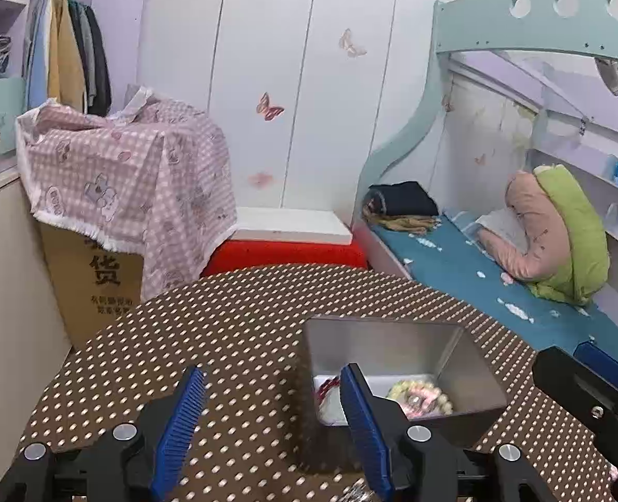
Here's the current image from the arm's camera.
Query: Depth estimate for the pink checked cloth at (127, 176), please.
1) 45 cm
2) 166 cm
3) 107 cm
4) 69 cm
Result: 4
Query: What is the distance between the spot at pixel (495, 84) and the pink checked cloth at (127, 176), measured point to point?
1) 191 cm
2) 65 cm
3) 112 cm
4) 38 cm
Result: 1
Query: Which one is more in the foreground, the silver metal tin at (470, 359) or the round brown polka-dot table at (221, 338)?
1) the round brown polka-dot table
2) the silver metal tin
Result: 2
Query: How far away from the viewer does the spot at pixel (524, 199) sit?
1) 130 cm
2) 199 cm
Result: 1
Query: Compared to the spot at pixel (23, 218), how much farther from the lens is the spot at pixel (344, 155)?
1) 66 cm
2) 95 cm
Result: 2
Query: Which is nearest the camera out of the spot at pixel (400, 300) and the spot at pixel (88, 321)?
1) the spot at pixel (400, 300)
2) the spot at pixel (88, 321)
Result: 1
